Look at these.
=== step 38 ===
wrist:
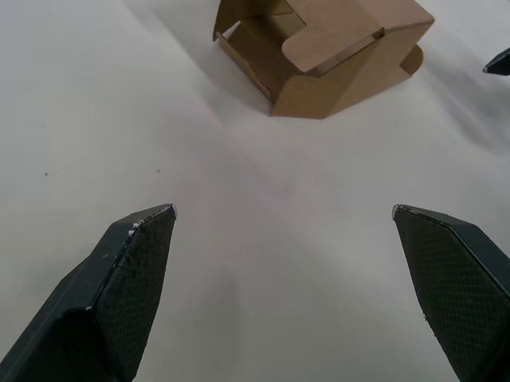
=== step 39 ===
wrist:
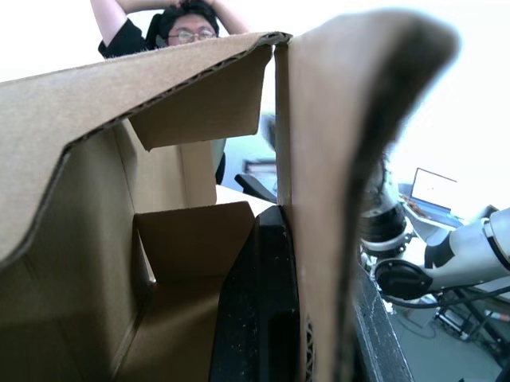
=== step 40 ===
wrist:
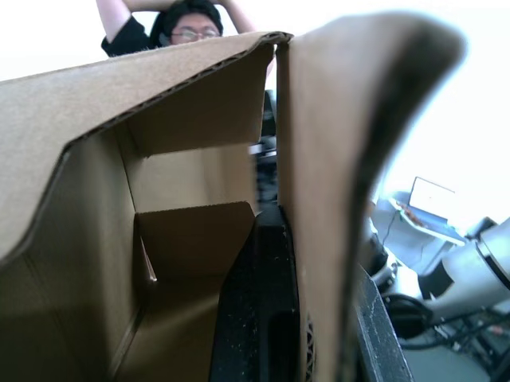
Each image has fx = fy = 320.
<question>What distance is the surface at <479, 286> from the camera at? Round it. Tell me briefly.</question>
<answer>Close to 0.33 m.</answer>
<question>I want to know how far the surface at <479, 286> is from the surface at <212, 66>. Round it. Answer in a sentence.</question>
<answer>They're about 0.39 m apart.</answer>
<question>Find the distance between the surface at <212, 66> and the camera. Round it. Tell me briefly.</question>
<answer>0.06 m.</answer>
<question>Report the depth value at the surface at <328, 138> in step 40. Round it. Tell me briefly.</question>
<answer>0.06 m or so.</answer>
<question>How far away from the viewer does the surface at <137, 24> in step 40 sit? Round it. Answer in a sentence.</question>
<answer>The surface at <137, 24> in step 40 sits about 0.88 m away.</answer>
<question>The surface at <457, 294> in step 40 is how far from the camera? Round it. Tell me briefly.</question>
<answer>0.34 m.</answer>
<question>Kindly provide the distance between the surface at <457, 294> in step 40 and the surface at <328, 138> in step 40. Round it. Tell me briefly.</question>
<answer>Roughly 0.37 m in a straight line.</answer>
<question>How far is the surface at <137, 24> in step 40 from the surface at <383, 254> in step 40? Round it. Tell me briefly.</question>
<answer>Best guess: 0.89 m.</answer>
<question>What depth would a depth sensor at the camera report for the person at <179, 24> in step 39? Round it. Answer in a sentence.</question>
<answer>The camera is 0.92 m from the person at <179, 24> in step 39.</answer>
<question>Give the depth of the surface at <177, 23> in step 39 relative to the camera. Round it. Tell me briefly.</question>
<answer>Depth: 0.92 m.</answer>
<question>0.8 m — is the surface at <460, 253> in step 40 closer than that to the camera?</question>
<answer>yes</answer>
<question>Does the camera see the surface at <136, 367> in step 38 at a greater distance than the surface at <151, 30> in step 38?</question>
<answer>no</answer>
